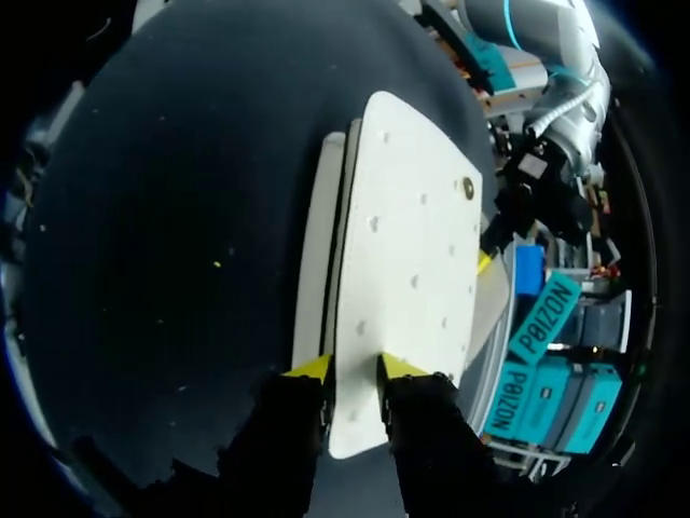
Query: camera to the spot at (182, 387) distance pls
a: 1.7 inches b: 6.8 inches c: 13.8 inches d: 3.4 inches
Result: d
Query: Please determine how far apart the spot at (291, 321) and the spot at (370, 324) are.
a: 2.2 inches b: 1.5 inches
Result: a
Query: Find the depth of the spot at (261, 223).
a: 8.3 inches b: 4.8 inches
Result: b
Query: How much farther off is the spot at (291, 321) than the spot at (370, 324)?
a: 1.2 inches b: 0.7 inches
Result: a
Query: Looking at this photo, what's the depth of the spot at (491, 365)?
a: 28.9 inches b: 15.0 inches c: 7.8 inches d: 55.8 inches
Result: a
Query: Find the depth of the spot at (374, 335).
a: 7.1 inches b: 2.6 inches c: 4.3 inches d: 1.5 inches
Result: c
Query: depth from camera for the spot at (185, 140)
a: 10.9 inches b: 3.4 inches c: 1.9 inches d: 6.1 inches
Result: b
